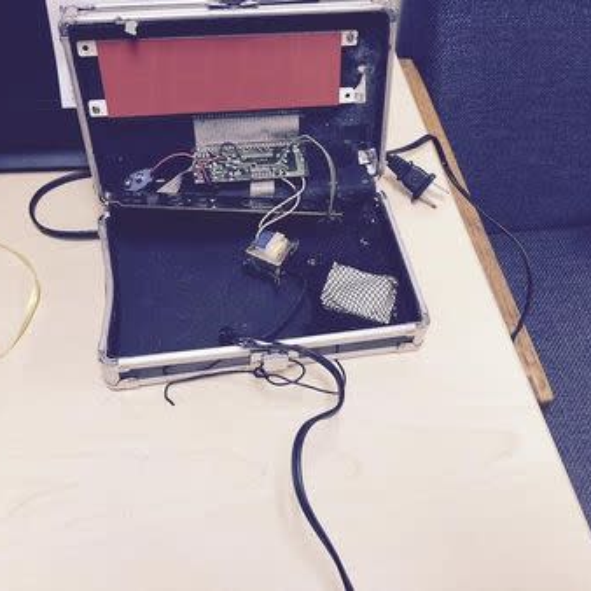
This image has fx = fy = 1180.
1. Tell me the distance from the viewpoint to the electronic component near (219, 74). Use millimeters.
776 mm.
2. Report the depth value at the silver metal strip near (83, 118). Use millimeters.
780 mm.
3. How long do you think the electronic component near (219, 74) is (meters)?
0.156 m.
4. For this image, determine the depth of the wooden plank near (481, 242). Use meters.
0.885 m.
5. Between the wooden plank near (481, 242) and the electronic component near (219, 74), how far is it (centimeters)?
24.1 cm.
